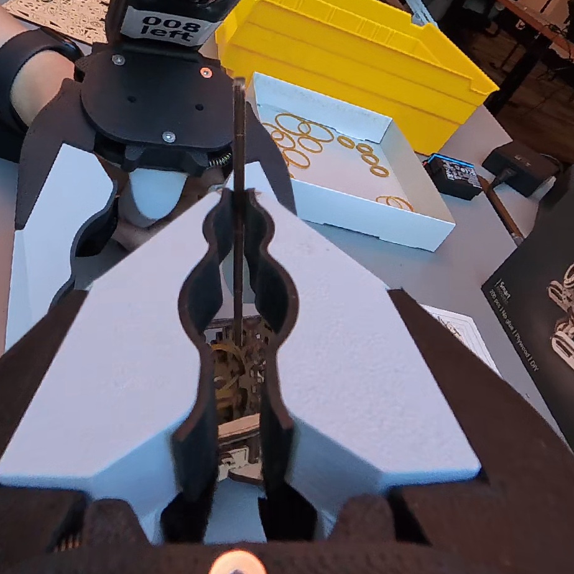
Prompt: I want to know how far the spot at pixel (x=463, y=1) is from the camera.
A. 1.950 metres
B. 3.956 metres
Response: B.

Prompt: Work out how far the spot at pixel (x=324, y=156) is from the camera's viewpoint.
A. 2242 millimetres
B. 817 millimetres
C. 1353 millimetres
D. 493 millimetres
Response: D.

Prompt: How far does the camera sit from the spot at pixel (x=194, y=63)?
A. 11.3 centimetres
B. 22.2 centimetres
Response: B.

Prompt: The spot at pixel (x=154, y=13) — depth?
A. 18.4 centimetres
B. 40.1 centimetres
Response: A.

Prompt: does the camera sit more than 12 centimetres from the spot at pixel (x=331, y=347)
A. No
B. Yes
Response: A.

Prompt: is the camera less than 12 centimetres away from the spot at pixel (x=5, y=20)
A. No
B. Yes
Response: A.

